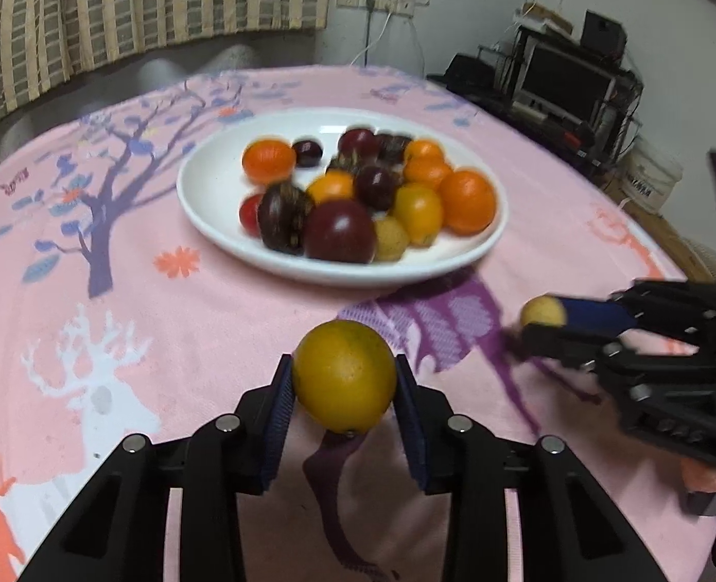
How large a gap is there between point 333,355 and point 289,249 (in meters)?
0.091

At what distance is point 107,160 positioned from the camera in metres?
0.260

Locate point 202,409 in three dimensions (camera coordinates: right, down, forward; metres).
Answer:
(-0.071, 0.055, 0.127)

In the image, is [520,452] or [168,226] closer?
[520,452]

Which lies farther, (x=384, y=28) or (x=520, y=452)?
(x=384, y=28)

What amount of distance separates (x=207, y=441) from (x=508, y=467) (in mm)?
75

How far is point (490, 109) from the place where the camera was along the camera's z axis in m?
0.962

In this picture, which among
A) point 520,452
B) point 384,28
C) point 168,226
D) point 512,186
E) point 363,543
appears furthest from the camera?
point 384,28

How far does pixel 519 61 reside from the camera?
3.456ft

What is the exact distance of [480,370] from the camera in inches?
6.34

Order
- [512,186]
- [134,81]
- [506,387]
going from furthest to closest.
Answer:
[134,81] > [512,186] > [506,387]

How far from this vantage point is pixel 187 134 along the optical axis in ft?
1.004

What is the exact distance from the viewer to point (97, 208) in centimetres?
20.6

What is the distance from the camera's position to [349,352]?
0.311ft

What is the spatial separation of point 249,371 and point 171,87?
0.592 metres

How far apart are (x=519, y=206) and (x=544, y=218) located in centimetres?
2.9

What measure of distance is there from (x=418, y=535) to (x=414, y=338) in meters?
0.102

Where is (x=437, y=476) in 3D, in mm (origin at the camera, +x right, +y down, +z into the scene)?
(19, 43, 63)

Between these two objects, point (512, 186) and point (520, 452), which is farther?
point (512, 186)

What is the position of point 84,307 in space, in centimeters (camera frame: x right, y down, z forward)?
(-17.4, 1.1, 14.6)

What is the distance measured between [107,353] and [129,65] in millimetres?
997

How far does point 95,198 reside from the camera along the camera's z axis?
0.708 feet

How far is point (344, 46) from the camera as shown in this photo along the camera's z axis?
2.958ft
